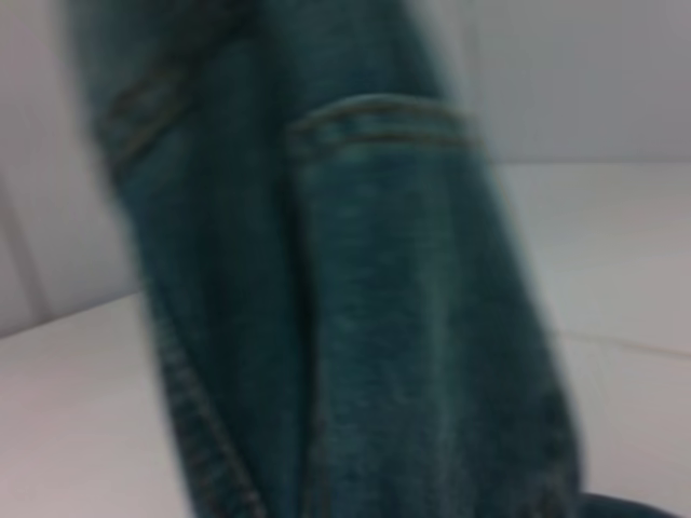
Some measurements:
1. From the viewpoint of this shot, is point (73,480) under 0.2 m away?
no
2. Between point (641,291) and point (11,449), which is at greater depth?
Point (641,291).
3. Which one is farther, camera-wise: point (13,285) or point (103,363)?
Point (13,285) is deeper.
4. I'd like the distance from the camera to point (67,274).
Estimated at 0.663 m.
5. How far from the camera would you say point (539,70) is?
About 1.024 m.
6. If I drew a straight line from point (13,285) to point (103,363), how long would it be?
Best guess: 0.161 m.
